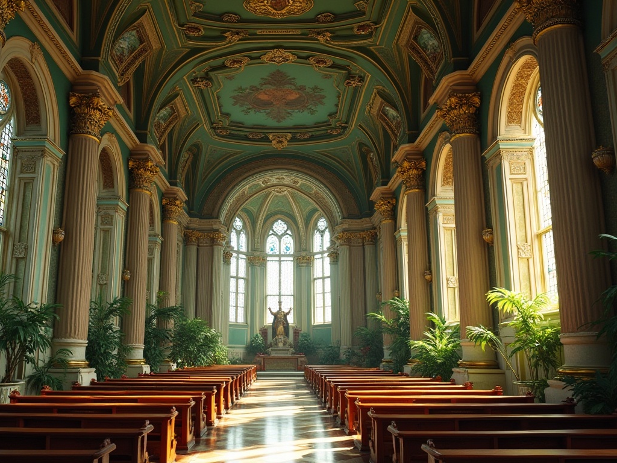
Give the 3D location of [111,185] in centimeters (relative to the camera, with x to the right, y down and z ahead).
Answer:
(-564, -130, 1704)

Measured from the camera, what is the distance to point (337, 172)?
28861mm

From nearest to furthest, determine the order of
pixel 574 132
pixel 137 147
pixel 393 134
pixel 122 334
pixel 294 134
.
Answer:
pixel 574 132 < pixel 122 334 < pixel 137 147 < pixel 393 134 < pixel 294 134

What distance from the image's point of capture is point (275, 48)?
61.6ft

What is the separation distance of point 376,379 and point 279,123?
1589 centimetres

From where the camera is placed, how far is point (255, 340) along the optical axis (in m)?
35.3

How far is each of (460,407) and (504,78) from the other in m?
7.57

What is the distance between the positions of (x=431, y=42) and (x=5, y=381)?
12.6 meters

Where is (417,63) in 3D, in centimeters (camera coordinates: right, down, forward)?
(313, -485, 1764)

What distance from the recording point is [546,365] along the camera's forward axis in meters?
10.0

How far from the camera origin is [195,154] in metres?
26.9

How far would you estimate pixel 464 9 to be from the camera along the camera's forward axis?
1432 cm

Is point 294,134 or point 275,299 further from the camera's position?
point 275,299

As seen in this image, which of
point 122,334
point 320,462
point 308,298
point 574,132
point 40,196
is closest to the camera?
point 320,462

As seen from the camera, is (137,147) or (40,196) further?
(137,147)

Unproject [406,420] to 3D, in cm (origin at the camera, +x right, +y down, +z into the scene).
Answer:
(102, 198, 639)

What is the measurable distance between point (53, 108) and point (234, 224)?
25.0 m

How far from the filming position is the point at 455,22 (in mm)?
14418

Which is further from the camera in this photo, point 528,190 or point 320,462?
point 528,190

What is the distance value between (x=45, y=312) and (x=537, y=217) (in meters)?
9.44

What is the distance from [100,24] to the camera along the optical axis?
13997 millimetres

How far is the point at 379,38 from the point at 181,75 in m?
6.19

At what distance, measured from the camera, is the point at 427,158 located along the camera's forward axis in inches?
716
